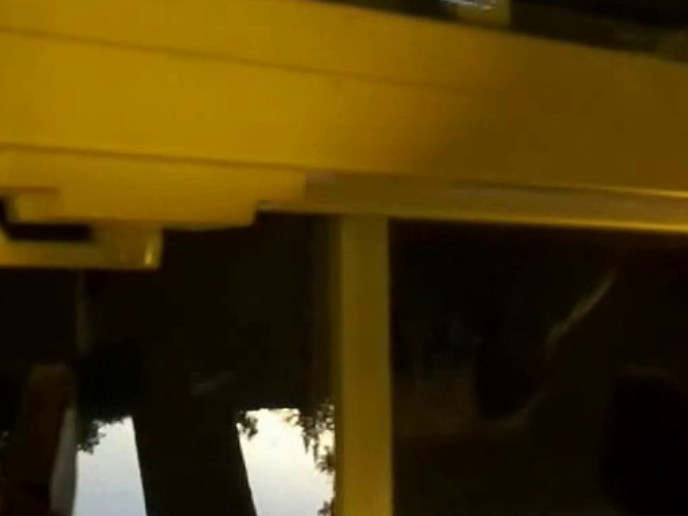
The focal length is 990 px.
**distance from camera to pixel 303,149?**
189 mm.

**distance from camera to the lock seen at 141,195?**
175 mm.

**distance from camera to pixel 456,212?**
268 mm.

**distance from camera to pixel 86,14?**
162 mm.

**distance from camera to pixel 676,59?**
257 mm.

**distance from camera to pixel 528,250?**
295 mm.

